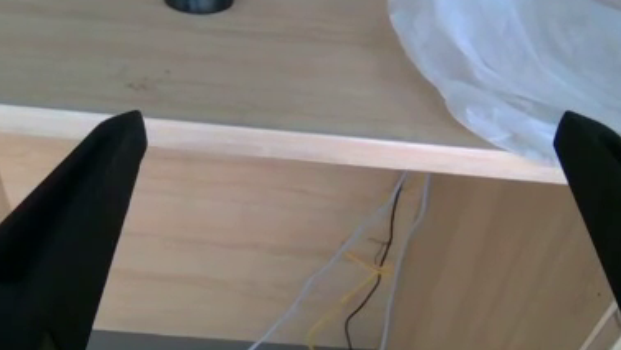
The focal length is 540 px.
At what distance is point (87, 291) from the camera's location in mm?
99

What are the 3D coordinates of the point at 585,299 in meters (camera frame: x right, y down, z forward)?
(0.227, 0.103, 0.447)

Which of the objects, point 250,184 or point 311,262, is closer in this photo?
point 250,184

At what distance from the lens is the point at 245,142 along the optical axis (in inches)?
11.11

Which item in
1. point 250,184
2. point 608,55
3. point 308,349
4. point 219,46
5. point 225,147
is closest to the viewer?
point 608,55

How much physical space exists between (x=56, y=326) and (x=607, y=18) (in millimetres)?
243

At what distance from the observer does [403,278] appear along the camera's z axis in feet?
3.339

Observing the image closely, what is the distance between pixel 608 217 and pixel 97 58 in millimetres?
302

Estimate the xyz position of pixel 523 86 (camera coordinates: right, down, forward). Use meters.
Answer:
(0.109, -0.045, 0.273)

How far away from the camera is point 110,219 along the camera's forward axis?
109 mm

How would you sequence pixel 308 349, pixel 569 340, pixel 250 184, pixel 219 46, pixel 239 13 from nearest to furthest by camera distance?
pixel 219 46 < pixel 239 13 < pixel 569 340 < pixel 250 184 < pixel 308 349

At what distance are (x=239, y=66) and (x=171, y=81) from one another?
4.4cm

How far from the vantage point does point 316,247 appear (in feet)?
3.392

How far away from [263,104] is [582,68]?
16.2cm

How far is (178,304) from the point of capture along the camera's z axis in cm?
115.9

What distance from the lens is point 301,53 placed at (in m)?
0.357

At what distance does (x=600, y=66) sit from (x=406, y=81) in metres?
0.125

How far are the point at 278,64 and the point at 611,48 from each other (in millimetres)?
189

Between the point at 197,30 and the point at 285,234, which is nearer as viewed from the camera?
the point at 197,30

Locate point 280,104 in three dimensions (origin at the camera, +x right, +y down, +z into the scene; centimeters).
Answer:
(-1.8, -3.9, 30.2)

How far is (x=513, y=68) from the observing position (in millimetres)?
274

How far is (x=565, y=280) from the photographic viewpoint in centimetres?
47.8

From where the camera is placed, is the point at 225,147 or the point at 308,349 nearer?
the point at 225,147
